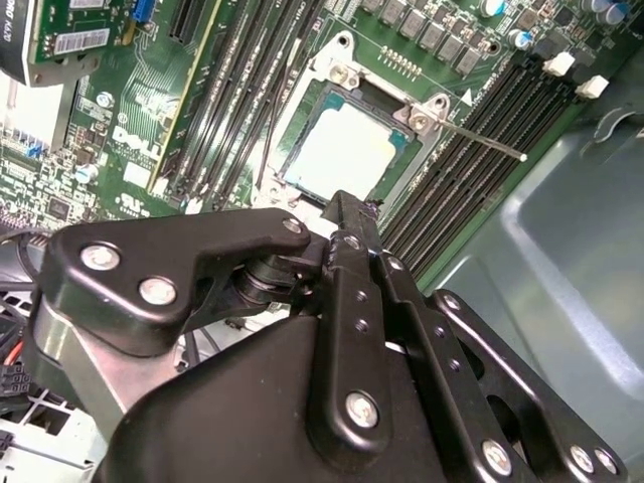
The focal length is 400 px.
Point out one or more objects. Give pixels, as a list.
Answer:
- thin lever wire [493, 146]

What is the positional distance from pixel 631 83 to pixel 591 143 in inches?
1.14

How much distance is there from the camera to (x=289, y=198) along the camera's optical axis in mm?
222

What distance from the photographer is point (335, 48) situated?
0.185 metres

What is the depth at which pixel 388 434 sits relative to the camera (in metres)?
0.060

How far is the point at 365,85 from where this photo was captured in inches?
7.60

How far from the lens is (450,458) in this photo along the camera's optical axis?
0.221ft

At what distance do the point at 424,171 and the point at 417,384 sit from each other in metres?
0.152

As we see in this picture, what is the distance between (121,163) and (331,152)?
118 mm

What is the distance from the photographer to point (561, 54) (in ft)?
0.551

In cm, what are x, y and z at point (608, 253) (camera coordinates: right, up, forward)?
(11.2, -0.5, 15.3)

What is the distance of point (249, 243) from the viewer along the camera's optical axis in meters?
0.094

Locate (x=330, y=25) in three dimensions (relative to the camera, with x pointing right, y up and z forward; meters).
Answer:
(0.005, 0.098, 0.181)

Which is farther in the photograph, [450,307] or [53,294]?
[450,307]

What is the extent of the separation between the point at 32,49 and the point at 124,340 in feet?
0.387

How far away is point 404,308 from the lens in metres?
0.101

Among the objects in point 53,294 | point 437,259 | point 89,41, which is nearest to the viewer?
point 53,294

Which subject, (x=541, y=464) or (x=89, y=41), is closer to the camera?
(x=541, y=464)
